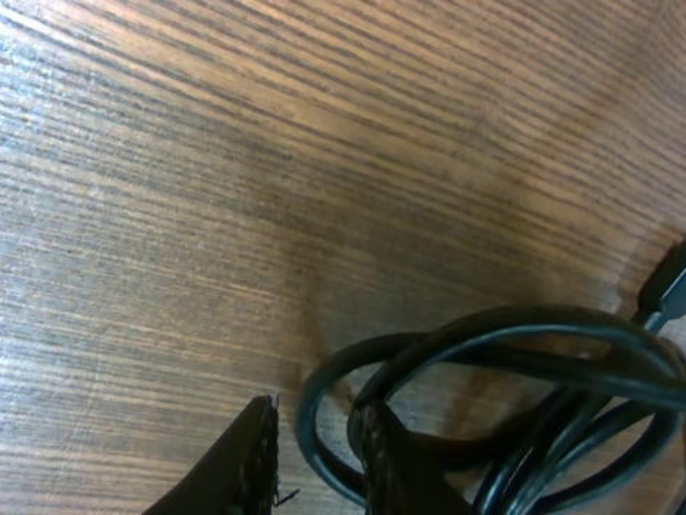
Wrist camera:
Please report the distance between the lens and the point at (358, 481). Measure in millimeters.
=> Around 129 millimeters.
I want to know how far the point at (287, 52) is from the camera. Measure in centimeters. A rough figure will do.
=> Around 10 centimeters.
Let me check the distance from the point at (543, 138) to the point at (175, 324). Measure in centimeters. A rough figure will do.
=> Around 10 centimeters.
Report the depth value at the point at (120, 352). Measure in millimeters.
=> Around 105 millimeters.
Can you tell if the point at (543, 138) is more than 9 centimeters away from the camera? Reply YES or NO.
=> YES.
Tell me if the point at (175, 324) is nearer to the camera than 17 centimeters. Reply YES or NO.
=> YES.
